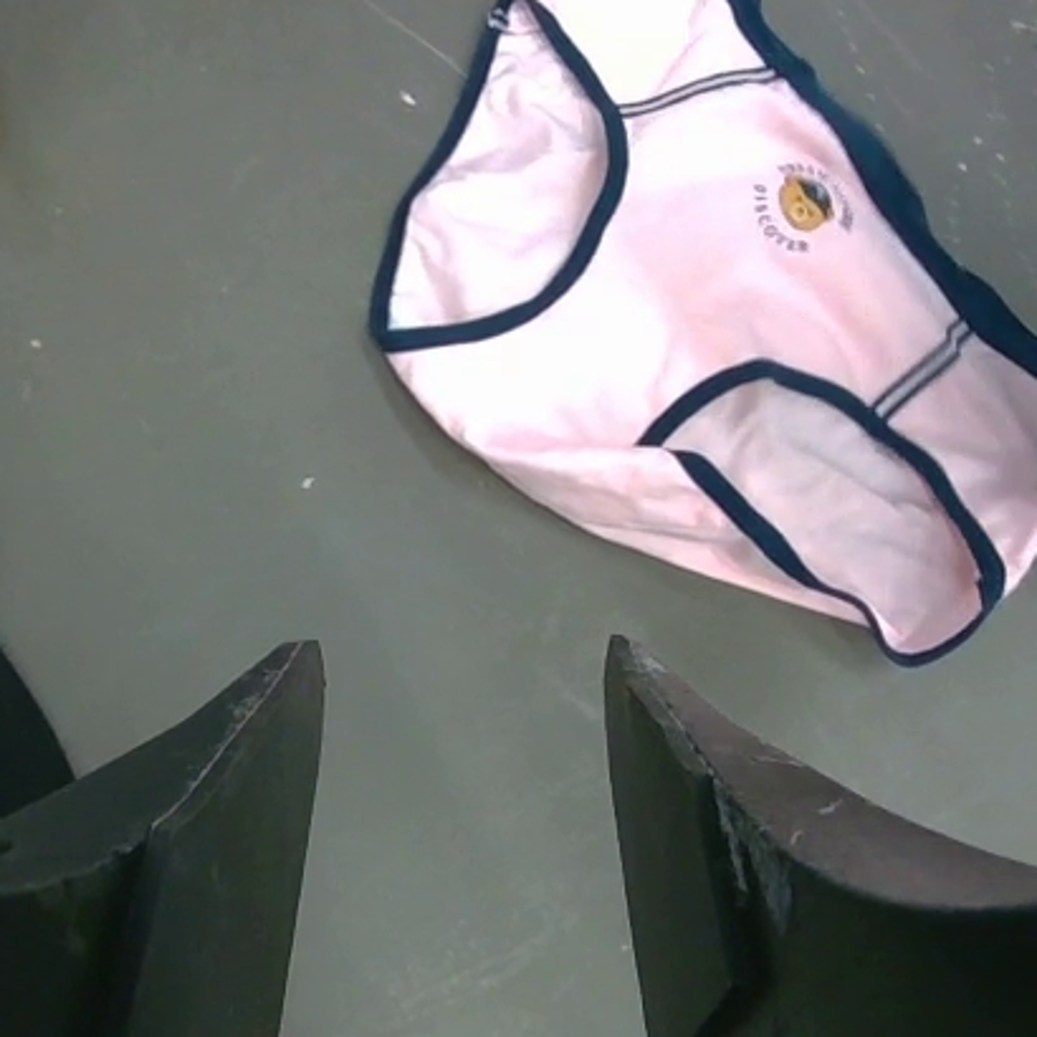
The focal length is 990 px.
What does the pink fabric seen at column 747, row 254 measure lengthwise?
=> Roughly 27.2 centimetres at its longest.
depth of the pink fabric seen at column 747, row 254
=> The pink fabric seen at column 747, row 254 sits about 38.0 centimetres away.
